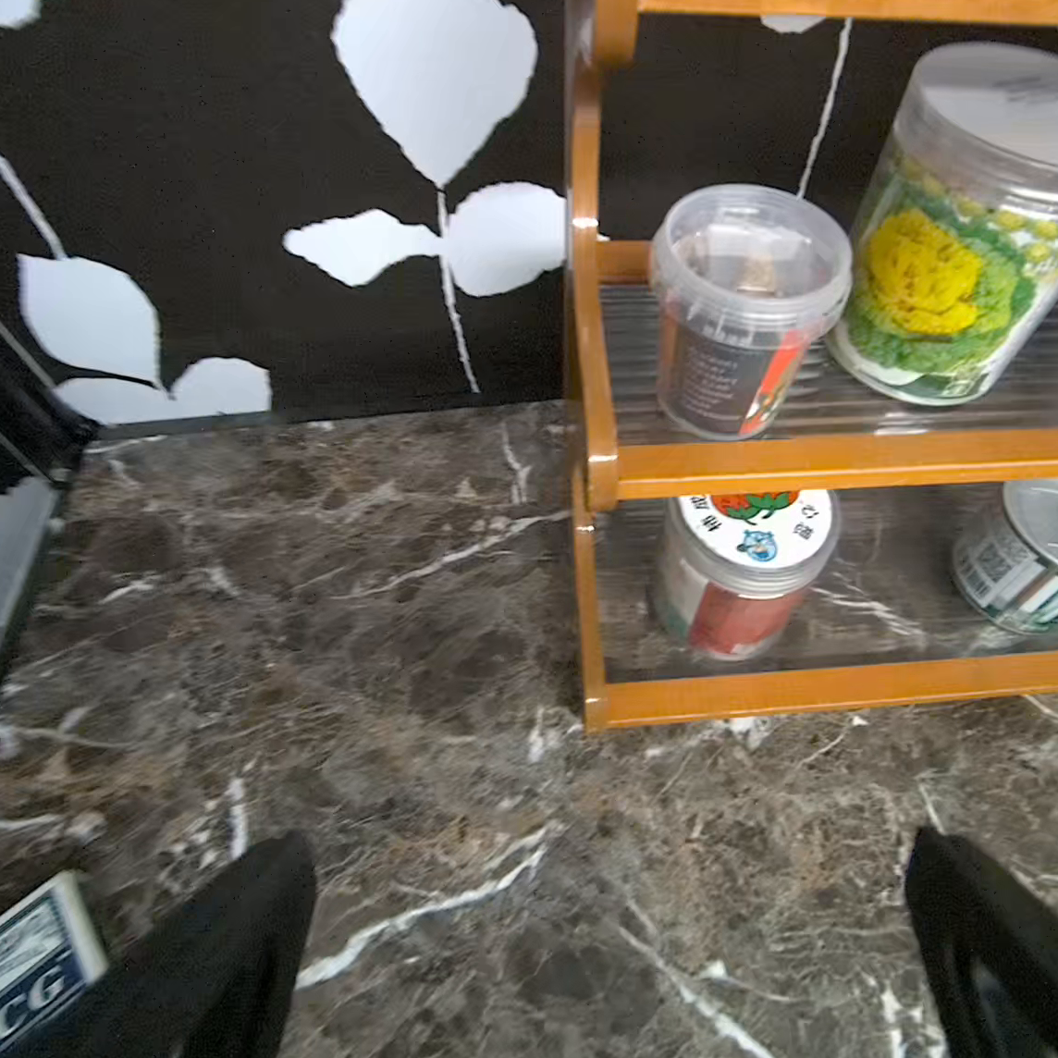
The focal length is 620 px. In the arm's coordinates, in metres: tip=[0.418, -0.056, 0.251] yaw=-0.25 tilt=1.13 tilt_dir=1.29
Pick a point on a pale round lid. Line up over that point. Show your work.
Pale round lid: pixel (1029, 101)
Going straight down, the gripper lands at: (580, 969)
Offset right in the picture ≈ 0.140 m
Offset up in the picture ≈ 0.209 m
Picture right, in the arm's axes = (cos(yaw), sin(yaw)) = (cos(-0.25), sin(-0.25)) = (0.969, -0.247)
Picture up, in the arm's axes = (-sin(yaw), cos(yaw)) = (0.247, 0.969)
Move = offset right × picture right + offset up × picture up = 0.140 × (0.969, -0.247) + 0.209 × (0.247, 0.969) = (0.187, 0.168) m
New position = tip + move = (0.418, -0.056) + (0.187, 0.168) = (0.605, 0.112) m
Distance to move = √(0.187² + 0.168²) = 0.251 m
Already lined up (within 0.02 m)? 0.251 ≥ 0.02, so no
